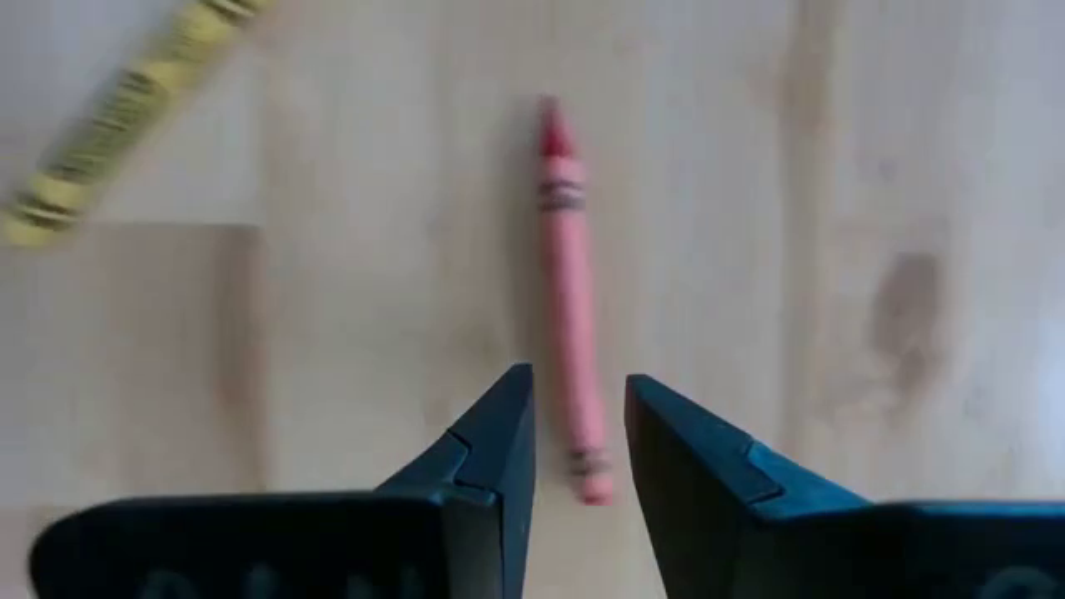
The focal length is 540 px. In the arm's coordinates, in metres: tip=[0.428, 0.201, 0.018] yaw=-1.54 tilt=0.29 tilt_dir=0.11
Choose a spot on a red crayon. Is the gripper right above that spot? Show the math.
Red crayon: pixel (571, 300)
Spot straight below the gripper: (589, 372)
Gap right in the image ≈ -0.004 m
Gap up in the image ≈ 0.017 m
Image right, in the arm's axes = (cos(yaw), sin(yaw)) = (cos(-1.54), sin(-1.54)) = (0.031, -1.000)
Image up, in the arm's axes = (-sin(yaw), cos(yaw)) = (1.000, 0.031)
Move = gap right * image right + gap up * image up = -0.004 * (0.031, -1.000) + 0.017 * (1.000, 0.031) = (0.017, 0.005) m
New position = tip + move = (0.428, 0.201) + (0.017, 0.005) = (0.445, 0.206) m
Distance to move = sqrt(0.017^2 + 0.005^2) = 0.018 m
Lined up (within 0.02 m)? 0.018 < 0.02, so yes
